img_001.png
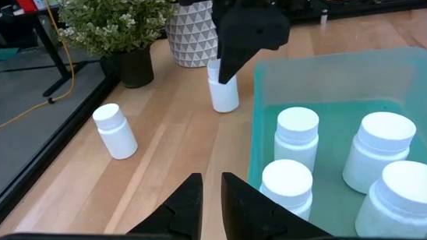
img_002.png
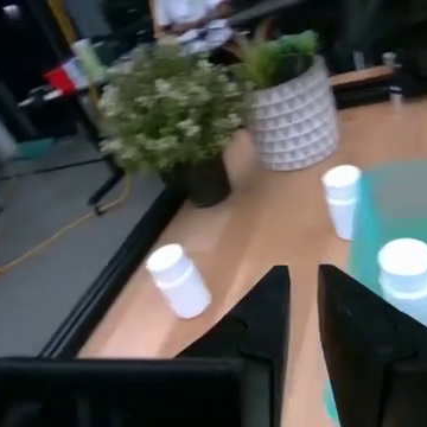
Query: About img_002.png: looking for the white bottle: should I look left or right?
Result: right
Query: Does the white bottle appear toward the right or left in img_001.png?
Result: left
